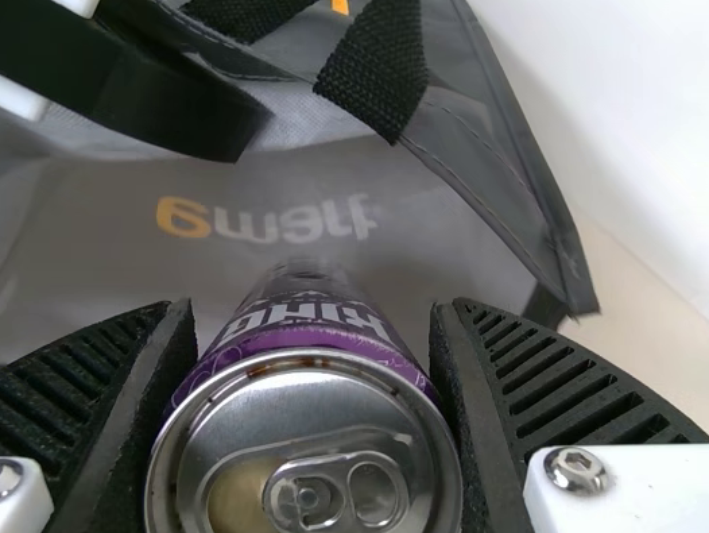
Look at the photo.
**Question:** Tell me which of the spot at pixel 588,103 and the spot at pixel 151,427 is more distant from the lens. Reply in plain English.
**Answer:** The spot at pixel 588,103 is further away.

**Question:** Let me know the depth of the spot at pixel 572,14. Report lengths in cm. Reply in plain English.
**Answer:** The camera is 35.8 centimeters from the spot at pixel 572,14.

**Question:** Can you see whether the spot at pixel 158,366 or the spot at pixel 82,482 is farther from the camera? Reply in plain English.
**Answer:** The spot at pixel 158,366 is the more distant one.

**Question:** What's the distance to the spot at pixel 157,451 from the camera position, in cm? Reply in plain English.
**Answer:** Depth: 8.4 centimeters.

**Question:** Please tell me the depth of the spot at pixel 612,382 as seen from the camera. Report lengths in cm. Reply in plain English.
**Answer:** Roughly 8.5 centimeters.

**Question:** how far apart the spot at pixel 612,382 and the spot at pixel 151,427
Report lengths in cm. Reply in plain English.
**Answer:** approx 7.7 centimeters

